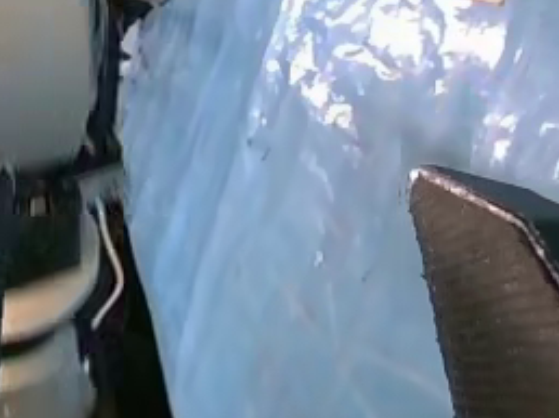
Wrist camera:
the point at x=453, y=31 or the point at x=239, y=367 nearer to camera
Answer in JSON.
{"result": "point at x=453, y=31"}

the point at x=505, y=113 or the point at x=352, y=165 nearer to camera
Answer in JSON.
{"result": "point at x=505, y=113"}

the point at x=250, y=377 or the point at x=367, y=161 nearer to camera
Answer in JSON.
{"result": "point at x=367, y=161"}

What's the camera's distance to the point at x=224, y=399 in cm? Answer in JSON.
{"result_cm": 37.8}

Please determine how far apart the point at x=239, y=367 and the point at x=352, y=165 are. Report lengths in cm. Answer in JSON.
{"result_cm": 10.9}

What distance separates the point at x=367, y=161 from the point at x=453, y=31 in cm? Answer in JSON.
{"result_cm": 5.5}

How far is the point at x=505, y=113 located from the point at x=250, y=377 in cm? Answer in JSON.
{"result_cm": 16.4}

